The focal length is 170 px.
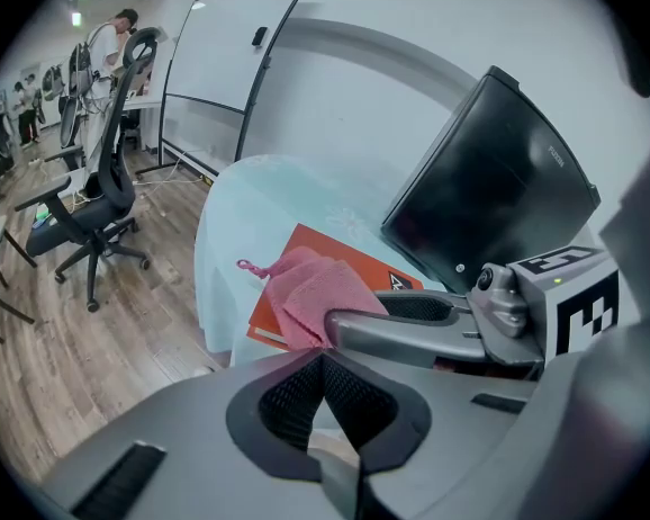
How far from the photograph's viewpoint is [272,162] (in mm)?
503

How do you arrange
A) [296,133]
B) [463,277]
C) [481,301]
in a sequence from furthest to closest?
1. [296,133]
2. [463,277]
3. [481,301]

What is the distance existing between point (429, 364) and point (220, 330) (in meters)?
0.334

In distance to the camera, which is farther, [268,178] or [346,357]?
[268,178]

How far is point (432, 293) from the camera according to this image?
13.5 cm

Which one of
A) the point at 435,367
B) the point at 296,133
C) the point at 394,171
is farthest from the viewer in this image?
the point at 296,133

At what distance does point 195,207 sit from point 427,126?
1.707 m

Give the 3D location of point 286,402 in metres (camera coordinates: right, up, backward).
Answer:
(-0.018, -0.064, -0.062)

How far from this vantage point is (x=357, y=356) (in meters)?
0.090

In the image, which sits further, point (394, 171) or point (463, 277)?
point (394, 171)

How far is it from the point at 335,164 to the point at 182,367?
1.322 metres

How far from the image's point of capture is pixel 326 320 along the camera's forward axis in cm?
11.3

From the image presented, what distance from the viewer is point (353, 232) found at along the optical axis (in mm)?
389

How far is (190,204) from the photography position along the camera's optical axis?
1201 mm

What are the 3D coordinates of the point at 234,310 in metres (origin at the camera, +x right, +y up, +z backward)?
(-0.103, -0.057, -0.176)

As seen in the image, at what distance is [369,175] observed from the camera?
0.885 metres

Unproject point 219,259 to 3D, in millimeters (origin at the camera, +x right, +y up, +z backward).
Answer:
(-131, 1, -192)

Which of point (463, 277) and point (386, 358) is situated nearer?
point (386, 358)

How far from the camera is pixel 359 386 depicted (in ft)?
0.212

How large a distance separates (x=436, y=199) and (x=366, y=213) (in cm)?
23.1

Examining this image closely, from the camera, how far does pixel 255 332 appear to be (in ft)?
0.486

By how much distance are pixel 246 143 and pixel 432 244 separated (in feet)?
4.495

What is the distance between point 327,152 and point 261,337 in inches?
41.34
